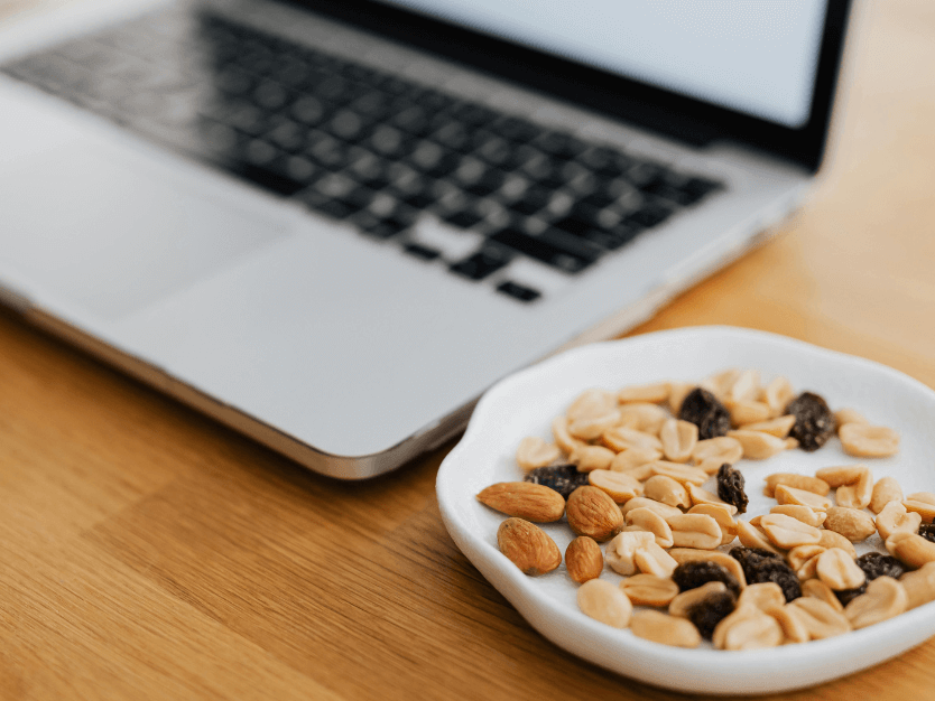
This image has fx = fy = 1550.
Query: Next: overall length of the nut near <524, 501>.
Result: 21 millimeters or so.
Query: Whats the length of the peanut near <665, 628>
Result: 15 millimeters, roughly.
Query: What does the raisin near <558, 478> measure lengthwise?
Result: Around 16 millimeters long.
